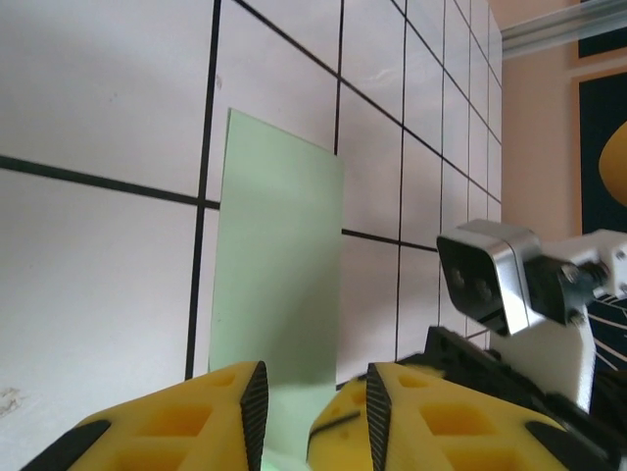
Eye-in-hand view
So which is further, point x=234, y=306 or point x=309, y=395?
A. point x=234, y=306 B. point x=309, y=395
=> B
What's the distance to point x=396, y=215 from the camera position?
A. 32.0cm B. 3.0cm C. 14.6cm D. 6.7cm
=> A
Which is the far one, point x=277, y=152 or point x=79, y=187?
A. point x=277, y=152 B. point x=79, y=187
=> A
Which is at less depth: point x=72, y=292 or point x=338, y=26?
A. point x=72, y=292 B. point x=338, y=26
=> A
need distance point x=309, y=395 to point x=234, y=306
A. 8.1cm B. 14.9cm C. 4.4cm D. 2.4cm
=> A
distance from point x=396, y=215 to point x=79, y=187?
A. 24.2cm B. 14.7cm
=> A
